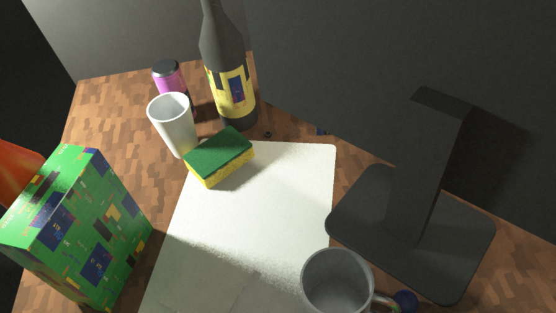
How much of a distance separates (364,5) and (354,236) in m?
0.35

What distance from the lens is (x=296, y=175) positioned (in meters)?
0.70

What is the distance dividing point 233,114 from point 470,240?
1.485 feet

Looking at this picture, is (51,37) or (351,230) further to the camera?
(51,37)

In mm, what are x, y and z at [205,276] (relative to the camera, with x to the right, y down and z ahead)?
(-110, 180, 592)

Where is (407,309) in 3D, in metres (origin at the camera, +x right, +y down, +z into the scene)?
(0.169, 0.199, 0.513)

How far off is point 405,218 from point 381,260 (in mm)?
76

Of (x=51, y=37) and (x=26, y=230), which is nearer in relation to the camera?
(x=26, y=230)

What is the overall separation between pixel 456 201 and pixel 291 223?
26.4cm

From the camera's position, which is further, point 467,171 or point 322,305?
point 322,305

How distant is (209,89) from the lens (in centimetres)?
88.0

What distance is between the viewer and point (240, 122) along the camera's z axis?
2.505 ft

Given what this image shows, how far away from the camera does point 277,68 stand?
557 millimetres

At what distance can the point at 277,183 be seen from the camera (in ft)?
2.28

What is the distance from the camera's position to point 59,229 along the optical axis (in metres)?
0.46

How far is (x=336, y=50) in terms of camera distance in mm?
460

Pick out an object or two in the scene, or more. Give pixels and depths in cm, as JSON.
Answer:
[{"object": "monitor", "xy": [449, 128], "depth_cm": 39.2}, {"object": "cup", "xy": [175, 128], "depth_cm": 67.8}, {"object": "ball", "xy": [406, 301], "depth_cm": 51.4}, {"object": "sponge", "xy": [219, 156], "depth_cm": 70.2}]

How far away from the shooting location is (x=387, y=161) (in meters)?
0.53
